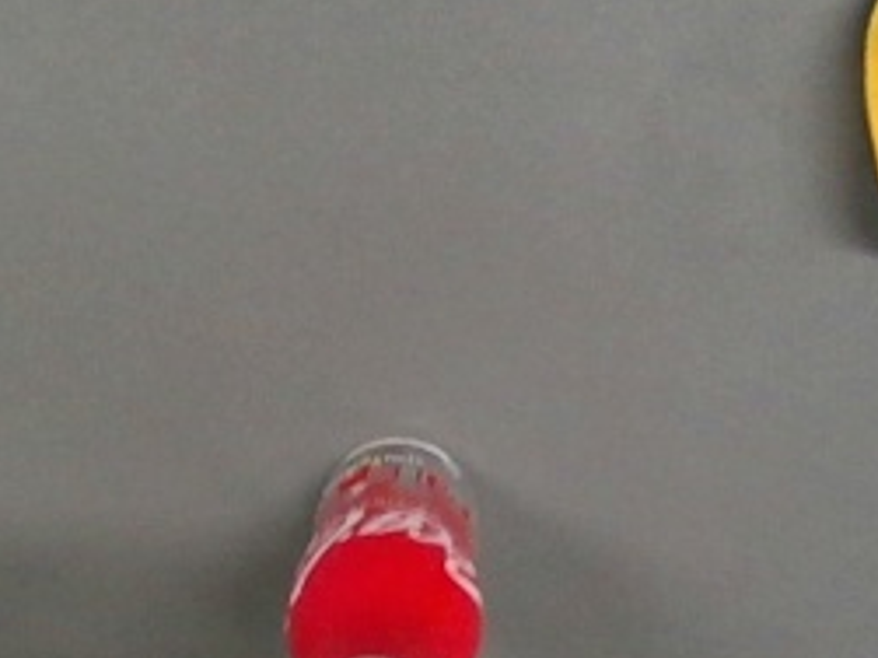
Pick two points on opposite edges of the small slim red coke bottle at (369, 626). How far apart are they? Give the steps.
Actual size ≈ 5.0 cm
Endpoints: (288, 626), (480, 626)
Apparent size = 480 - 288 = 192 px
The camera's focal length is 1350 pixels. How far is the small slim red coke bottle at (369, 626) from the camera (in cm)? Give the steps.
Distance = focal length · actual size / apparent size = 1350 · 5.0 / 192 = 35.2 cm
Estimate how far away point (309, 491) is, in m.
0.464
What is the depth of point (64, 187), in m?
0.435
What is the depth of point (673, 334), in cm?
44.8
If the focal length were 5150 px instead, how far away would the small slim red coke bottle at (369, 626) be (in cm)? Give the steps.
Distance = focal length · actual size / apparent size = 5150 · 5.0 / 192 = 134.1 cm
